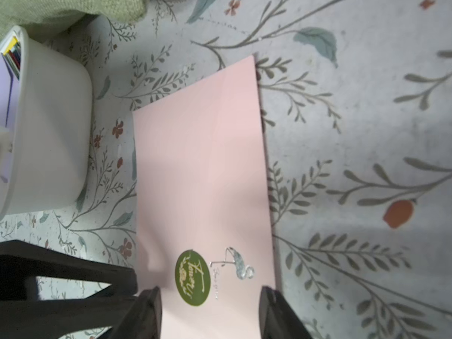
(1) wrist cam: the white box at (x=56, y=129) above or below the jaws' center line, how far
Solution: 1.7 cm up
(2) How far must you still advance to be level with the white box?
Solution: 13.7 cm
(3) How far sideways must you move the gripper to be aligned with the white box?
Solution: 13.1 cm to the left
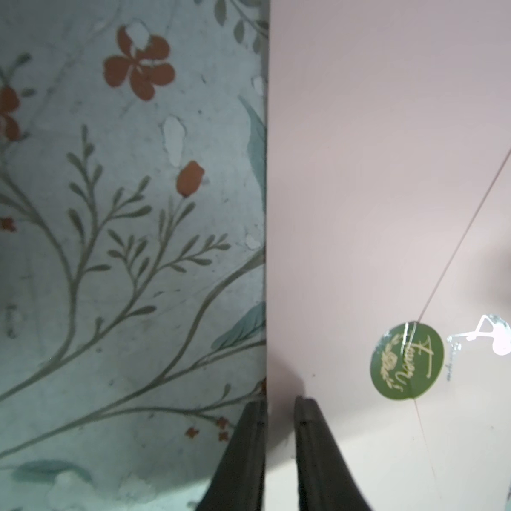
(4) wrist cam: the round green-gold seal above or below the jaws' center line, how far
Solution: 1.2 cm up
(5) How far must you still advance to be level with the round green-gold seal?
Solution: 1.0 cm
(6) How far sideways must you move the gripper to be aligned with the round green-gold seal?
Solution: 4.0 cm to the right
